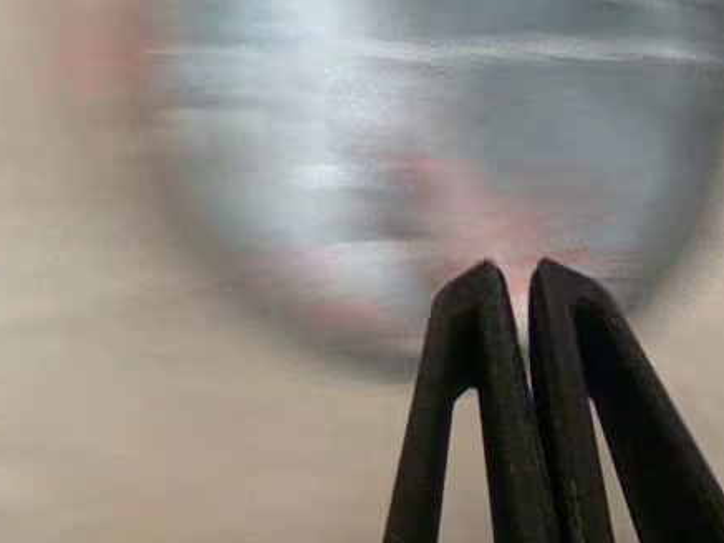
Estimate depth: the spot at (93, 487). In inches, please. 26 in from the camera.
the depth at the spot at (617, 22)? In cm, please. Depth: 48 cm.
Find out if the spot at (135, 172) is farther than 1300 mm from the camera No
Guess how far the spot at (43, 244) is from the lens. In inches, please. Roughly 25 in from the viewpoint.
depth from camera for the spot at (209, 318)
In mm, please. It's about 681 mm away.
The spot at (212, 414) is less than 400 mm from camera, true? No
